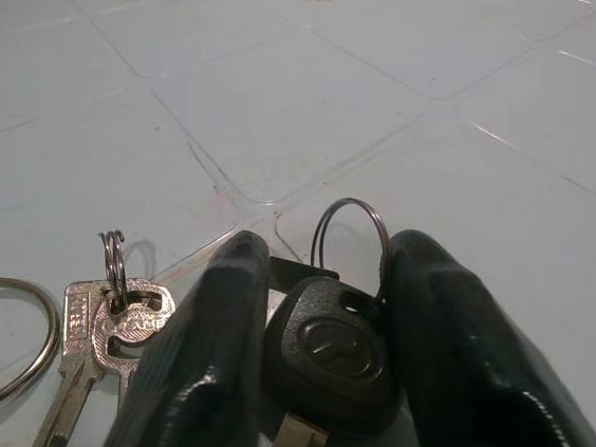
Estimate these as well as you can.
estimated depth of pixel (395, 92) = 195 mm
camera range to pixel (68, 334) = 98 mm
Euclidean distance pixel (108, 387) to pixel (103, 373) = 3 mm
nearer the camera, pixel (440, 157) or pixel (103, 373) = Pixel (103, 373)
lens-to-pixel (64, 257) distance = 117 mm
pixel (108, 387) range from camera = 91 mm
